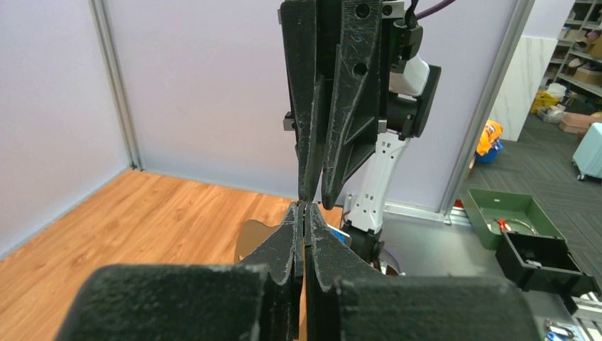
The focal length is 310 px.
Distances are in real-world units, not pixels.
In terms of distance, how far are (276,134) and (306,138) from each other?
73.9 cm

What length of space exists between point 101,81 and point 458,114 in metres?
0.981

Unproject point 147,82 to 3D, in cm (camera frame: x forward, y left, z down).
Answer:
(89.6, 46.8, -26.6)

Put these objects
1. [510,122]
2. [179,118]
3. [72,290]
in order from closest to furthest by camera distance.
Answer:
[72,290], [179,118], [510,122]

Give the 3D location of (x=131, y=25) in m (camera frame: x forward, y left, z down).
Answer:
(0.819, 0.471, -0.397)

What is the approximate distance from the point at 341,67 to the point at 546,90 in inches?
210.35

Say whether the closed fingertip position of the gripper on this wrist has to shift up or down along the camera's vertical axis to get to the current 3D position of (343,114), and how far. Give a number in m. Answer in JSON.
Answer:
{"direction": "up", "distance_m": 0.050}

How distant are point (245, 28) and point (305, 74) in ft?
2.227

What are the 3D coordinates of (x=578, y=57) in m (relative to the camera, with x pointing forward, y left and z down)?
(4.252, -3.815, -1.624)

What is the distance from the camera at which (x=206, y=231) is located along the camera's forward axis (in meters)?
0.774

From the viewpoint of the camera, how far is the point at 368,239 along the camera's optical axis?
0.591 meters

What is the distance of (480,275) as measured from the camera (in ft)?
2.367

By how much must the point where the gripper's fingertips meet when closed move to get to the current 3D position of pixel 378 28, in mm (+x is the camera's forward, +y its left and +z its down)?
(20, -41, -98)

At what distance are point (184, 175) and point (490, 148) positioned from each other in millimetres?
2987

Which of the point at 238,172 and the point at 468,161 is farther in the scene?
the point at 238,172

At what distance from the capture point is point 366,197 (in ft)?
1.949

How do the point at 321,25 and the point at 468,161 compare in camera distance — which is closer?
the point at 321,25

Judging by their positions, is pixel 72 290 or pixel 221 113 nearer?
pixel 72 290

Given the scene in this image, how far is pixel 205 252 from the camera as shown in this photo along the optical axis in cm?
71.8

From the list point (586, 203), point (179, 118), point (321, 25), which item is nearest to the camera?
point (321, 25)

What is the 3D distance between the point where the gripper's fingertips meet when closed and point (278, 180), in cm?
83.5

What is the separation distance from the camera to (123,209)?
0.820 meters

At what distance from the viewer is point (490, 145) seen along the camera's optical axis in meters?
2.975

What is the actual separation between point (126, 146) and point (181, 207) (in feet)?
1.115

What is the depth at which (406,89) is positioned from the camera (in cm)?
48.0

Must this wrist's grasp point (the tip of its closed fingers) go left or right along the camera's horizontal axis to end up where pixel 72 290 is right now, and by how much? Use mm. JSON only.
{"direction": "left", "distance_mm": 463}

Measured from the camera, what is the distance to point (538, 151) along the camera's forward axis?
3.398 m
